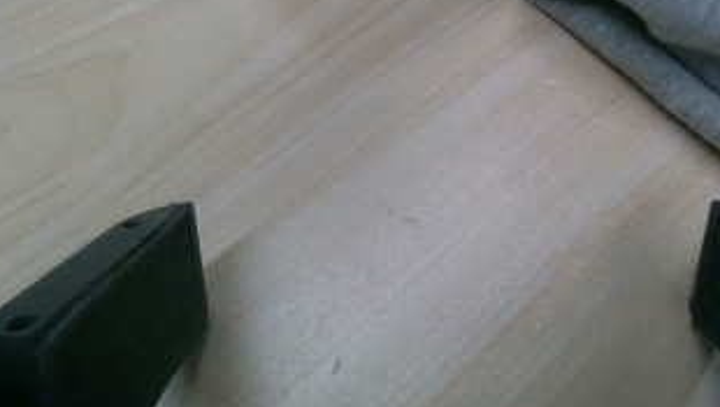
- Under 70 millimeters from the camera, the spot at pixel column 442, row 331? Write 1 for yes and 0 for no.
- 0
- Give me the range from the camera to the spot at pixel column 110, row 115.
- Roughly 122 millimeters.
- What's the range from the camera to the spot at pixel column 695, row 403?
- Roughly 87 millimeters.
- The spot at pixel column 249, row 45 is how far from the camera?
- It's 129 millimeters away.
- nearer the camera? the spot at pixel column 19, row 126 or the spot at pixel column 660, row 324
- The closer one is the spot at pixel column 660, row 324.
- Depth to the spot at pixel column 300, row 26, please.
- I'd estimate 131 millimeters.
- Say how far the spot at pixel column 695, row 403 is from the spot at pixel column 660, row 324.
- 14 millimeters or so.
